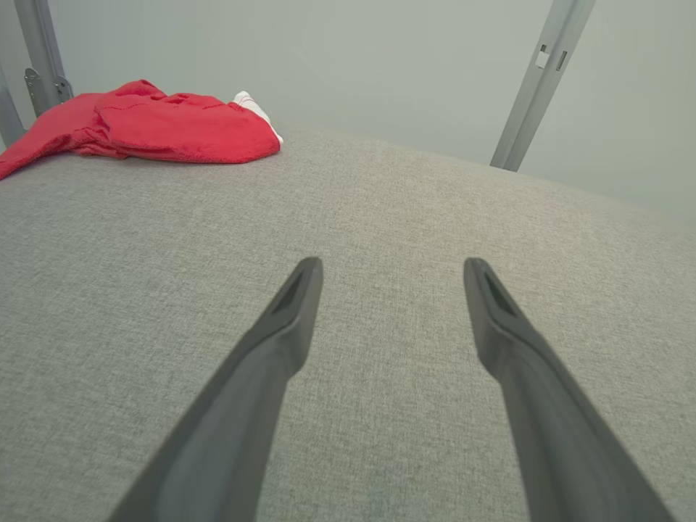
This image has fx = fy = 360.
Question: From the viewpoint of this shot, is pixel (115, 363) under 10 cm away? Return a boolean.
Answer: false

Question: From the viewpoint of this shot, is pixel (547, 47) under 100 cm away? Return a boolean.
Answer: true

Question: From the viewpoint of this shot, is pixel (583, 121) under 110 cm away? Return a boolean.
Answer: true

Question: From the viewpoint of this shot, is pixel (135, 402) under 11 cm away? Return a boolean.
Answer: false

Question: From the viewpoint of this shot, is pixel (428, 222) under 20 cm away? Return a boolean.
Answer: false

